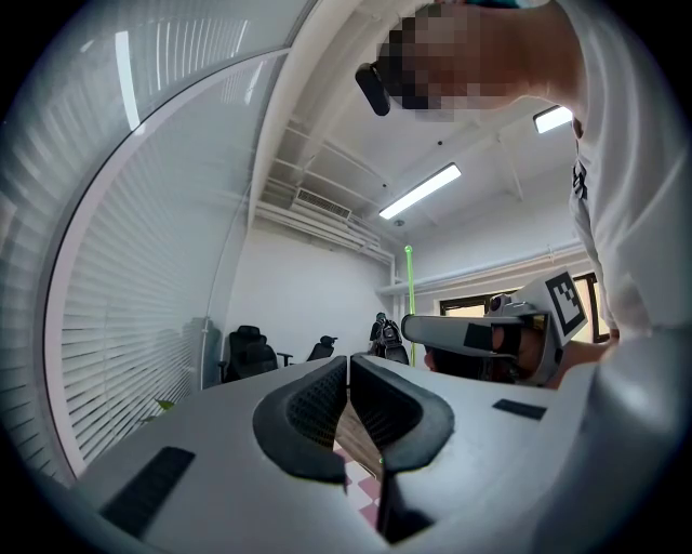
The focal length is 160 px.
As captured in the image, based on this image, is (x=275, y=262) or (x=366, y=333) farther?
(x=366, y=333)

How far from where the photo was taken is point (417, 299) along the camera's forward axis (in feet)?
10.832

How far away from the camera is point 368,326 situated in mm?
3243

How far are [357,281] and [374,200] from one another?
1.610 metres

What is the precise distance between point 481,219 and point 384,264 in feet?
7.537

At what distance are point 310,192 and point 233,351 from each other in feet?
7.831

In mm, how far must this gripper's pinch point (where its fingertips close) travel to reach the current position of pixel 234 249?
1769

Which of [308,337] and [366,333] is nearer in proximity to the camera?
[308,337]

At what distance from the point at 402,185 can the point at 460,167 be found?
909mm

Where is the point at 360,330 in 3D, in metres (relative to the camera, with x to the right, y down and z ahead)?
(0.193, 1.046, 3.116)

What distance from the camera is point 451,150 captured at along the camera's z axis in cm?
162.4

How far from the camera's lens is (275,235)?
2.533 meters

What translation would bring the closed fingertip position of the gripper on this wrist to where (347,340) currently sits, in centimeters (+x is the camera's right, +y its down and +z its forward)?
(-6.8, 111.2, 279.4)

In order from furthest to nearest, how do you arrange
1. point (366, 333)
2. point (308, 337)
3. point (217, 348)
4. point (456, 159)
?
1. point (366, 333)
2. point (308, 337)
3. point (456, 159)
4. point (217, 348)

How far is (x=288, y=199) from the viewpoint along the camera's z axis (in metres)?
2.432

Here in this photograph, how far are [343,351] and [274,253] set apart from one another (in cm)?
207.8

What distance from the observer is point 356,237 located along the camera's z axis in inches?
113.75

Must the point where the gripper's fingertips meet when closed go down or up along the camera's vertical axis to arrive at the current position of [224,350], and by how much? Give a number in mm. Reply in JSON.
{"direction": "down", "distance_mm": 913}

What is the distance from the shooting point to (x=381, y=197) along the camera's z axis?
2.628 meters

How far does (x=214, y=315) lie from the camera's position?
3.527 ft

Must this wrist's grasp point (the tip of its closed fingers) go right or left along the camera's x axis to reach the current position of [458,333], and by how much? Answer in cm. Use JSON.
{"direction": "right", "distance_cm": 7.4}

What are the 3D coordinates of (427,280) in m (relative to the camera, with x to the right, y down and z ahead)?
(1.399, 0.054, 2.793)

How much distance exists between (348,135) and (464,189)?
1949 millimetres

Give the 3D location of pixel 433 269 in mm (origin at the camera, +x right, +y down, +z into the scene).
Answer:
(1573, -151, 2910)

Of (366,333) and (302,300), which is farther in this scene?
(366,333)

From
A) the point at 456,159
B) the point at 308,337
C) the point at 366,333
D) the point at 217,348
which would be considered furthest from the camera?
the point at 366,333

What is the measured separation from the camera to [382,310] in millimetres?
3580
